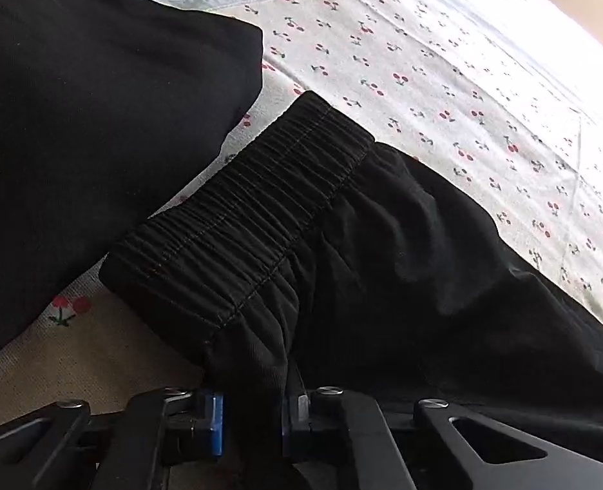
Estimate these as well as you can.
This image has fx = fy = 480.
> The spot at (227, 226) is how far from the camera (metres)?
0.170
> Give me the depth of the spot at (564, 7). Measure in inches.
73.3
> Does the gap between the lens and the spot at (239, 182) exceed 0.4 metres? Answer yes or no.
no
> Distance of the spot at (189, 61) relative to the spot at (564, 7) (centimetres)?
237.1
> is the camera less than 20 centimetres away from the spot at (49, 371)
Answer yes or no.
yes
